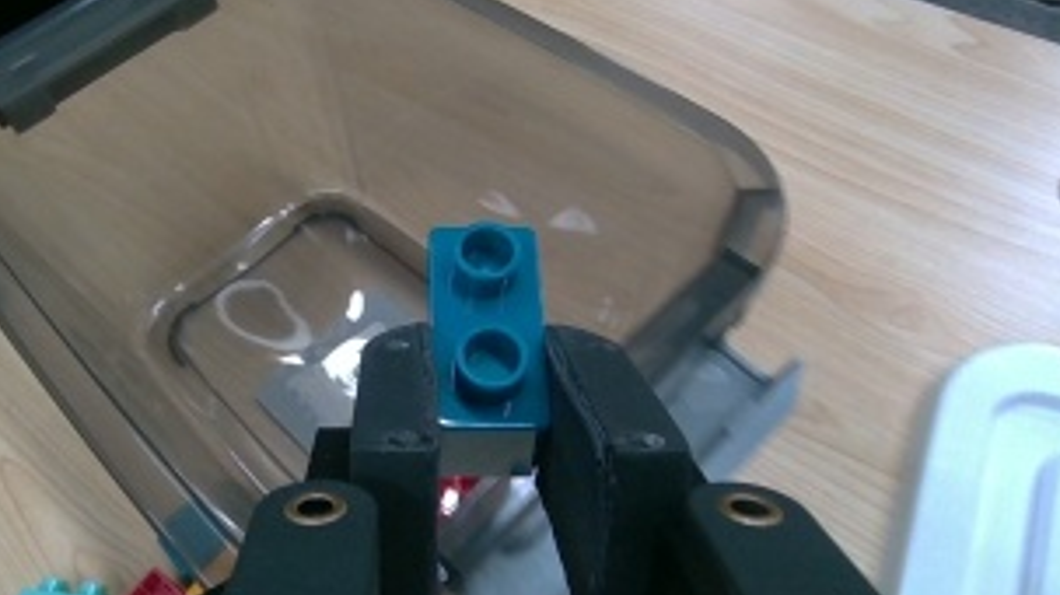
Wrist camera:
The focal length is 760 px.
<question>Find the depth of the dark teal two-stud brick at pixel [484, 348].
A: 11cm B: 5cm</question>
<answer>A</answer>
